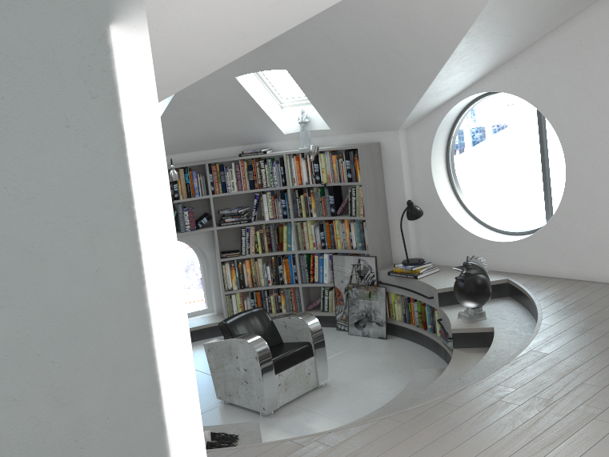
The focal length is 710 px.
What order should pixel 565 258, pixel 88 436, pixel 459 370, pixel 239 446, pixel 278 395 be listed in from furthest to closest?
1. pixel 565 258
2. pixel 278 395
3. pixel 459 370
4. pixel 239 446
5. pixel 88 436

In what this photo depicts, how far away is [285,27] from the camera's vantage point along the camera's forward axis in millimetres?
3978

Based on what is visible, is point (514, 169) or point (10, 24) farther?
point (514, 169)

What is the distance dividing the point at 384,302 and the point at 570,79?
291cm

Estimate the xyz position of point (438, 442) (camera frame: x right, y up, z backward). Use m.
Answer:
(0.70, -1.12, -3.86)

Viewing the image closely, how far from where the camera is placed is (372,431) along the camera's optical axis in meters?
4.05

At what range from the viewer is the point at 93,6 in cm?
242

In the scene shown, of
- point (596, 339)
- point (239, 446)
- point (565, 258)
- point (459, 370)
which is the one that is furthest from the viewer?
point (565, 258)

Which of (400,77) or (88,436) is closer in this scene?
(88,436)

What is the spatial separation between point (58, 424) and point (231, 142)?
241 inches

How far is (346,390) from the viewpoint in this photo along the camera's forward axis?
6.43m

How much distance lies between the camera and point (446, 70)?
20.0 ft

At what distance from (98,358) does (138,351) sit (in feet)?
0.52

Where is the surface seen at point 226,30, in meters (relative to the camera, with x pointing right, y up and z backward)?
(-0.42, 1.06, -3.72)

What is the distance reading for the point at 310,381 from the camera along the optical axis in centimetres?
641

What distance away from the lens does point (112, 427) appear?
256cm

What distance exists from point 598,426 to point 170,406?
92.7 inches

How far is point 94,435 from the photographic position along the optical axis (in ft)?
8.27

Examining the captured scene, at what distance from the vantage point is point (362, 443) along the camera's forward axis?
3927 mm

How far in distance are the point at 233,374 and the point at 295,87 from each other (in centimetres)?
1635

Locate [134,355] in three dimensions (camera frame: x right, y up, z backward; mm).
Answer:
(-626, -466, -2609)

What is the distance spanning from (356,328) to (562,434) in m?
4.12

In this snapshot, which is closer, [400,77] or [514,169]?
[400,77]
